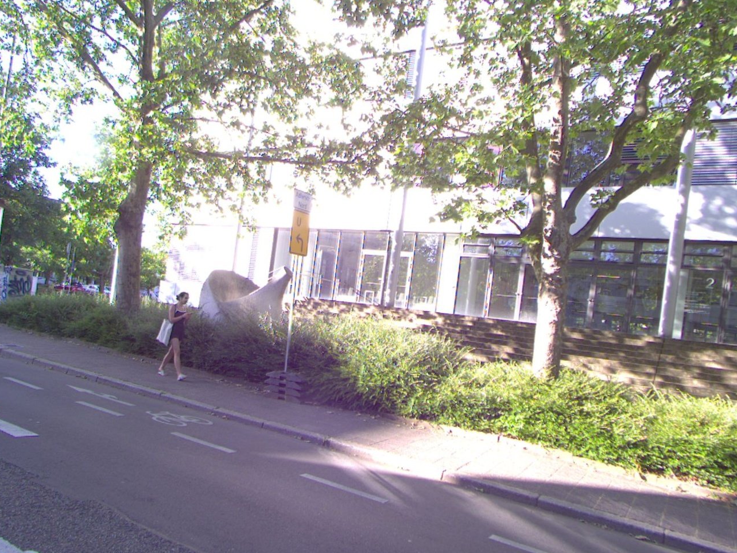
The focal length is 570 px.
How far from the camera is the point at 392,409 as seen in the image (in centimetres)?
905

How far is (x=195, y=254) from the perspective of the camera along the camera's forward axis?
2999cm

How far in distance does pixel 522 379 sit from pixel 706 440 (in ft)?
8.13

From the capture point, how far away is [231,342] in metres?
10.8

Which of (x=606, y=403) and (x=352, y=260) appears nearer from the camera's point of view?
(x=606, y=403)

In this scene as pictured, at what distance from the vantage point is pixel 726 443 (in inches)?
280

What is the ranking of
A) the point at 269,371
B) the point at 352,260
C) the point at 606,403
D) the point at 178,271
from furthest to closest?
the point at 352,260 > the point at 178,271 > the point at 269,371 > the point at 606,403

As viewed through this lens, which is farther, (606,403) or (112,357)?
(112,357)

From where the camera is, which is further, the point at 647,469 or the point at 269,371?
the point at 269,371

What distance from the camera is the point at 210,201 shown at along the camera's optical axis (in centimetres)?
1616

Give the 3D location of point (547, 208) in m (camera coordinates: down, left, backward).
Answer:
(-0.96, -2.63, -8.62)

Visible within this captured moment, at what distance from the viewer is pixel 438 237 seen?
28492mm

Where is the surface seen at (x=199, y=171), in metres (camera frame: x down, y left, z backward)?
(-2.74, 4.63, -15.41)

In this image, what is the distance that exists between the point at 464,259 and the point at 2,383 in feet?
58.4

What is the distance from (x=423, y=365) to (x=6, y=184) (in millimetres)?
41077

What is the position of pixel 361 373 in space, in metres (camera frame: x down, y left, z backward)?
(1.56, 0.12, -9.30)

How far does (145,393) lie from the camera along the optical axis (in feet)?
29.5

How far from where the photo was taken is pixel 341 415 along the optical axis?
29.2ft

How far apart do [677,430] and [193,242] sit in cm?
2656

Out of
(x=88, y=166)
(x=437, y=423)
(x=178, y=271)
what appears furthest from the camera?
(x=178, y=271)

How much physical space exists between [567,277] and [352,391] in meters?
3.73

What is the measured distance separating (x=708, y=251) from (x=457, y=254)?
9.51 meters

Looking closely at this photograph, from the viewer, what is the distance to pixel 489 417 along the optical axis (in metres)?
8.52
